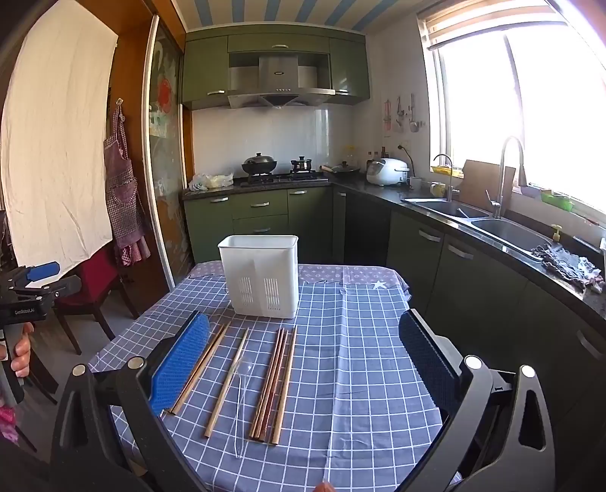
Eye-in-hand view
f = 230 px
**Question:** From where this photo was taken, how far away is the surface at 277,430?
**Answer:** 9.0in

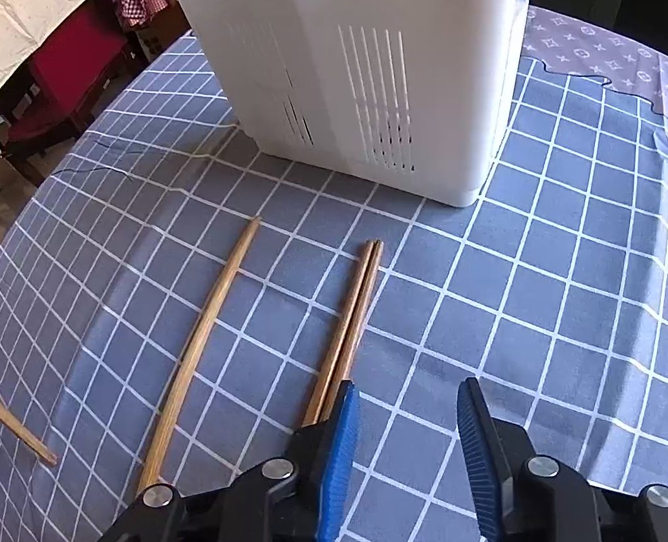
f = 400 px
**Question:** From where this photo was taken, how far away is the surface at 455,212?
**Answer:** 7.2in

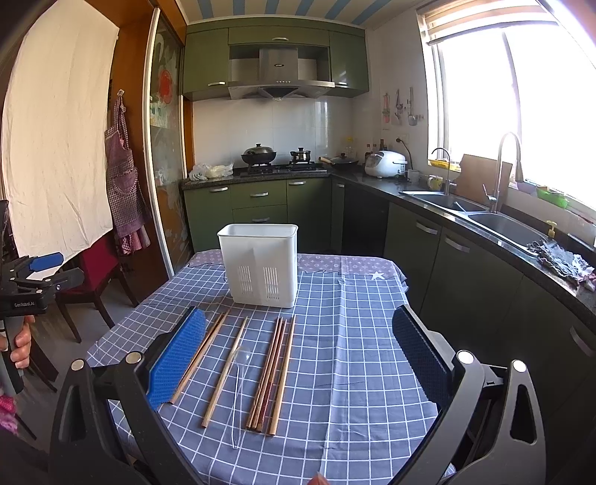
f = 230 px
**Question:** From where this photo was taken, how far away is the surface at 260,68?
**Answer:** 62.9in

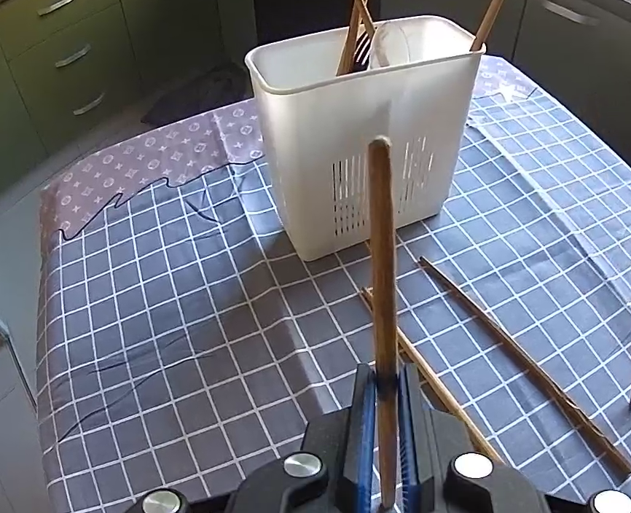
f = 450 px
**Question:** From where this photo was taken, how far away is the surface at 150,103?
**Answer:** 68.7in

